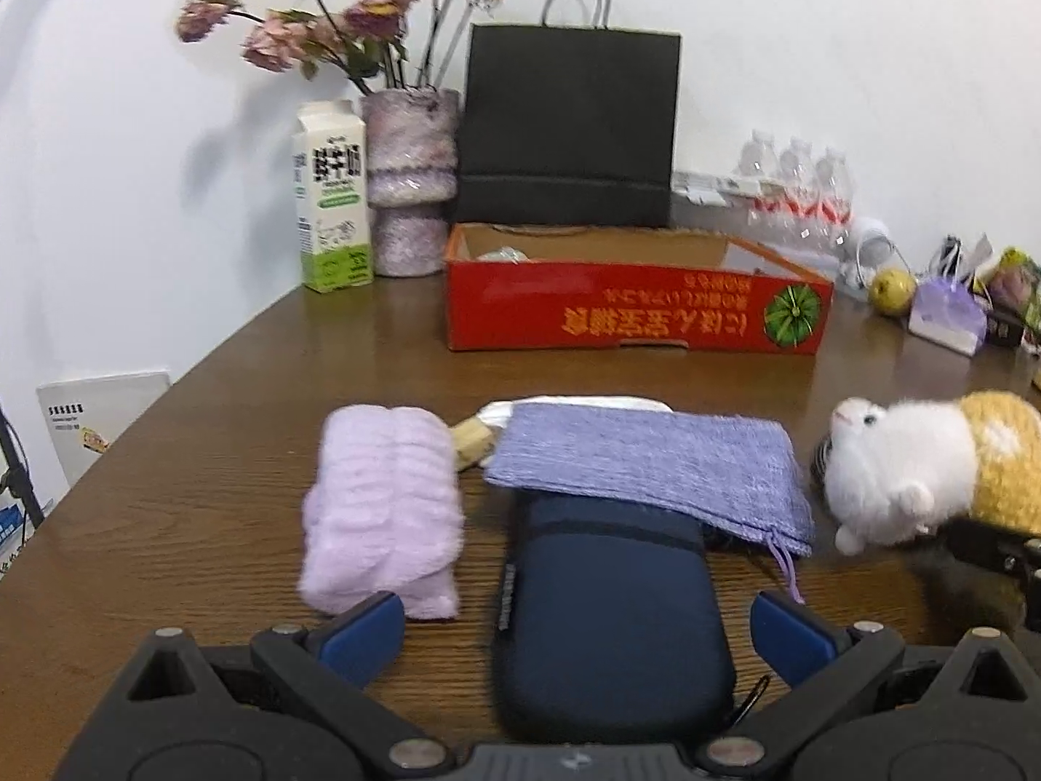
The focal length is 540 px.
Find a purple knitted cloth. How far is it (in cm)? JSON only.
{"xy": [719, 470], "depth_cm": 22.8}
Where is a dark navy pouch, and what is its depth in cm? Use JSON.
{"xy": [610, 644], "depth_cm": 14.8}
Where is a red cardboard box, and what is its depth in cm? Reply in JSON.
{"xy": [590, 286], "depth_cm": 39.0}
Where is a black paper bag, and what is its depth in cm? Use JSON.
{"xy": [566, 128], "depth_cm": 55.3}
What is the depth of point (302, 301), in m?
0.54
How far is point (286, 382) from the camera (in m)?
0.35
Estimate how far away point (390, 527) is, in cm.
17.3
